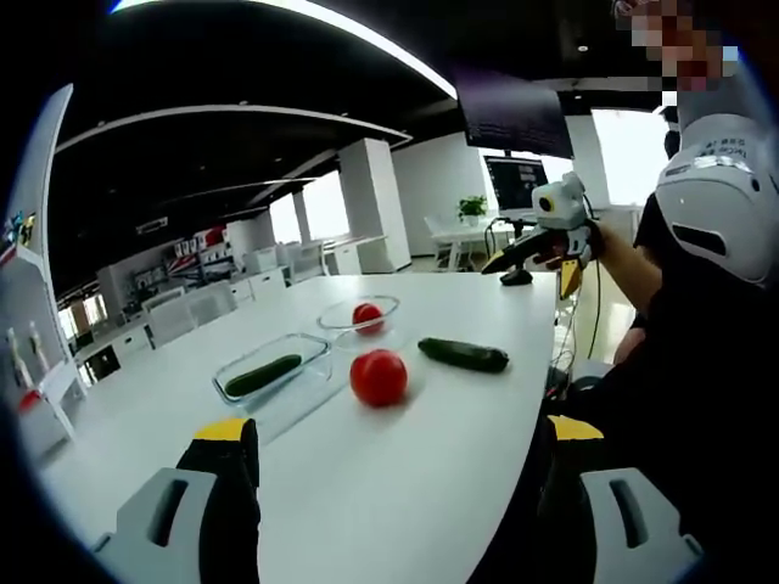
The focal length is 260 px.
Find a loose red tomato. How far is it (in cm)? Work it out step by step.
Position in the image: (379, 378)
Edges: (351, 378), (407, 378)
Apparent size = 407 − 351 = 56 px
Actual size ≈ 7.1 cm
Depth = focal length × actual size ÷ apparent size = 260 × 7.1 ÷ 56 = 33.0 cm
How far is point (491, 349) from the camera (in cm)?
34.3
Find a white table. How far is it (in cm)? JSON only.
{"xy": [402, 488], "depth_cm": 19.2}
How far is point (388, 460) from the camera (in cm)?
22.9
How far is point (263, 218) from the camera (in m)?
6.045
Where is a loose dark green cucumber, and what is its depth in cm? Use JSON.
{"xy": [463, 353], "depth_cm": 35.9}
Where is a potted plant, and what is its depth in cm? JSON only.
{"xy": [474, 207], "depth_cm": 268.5}
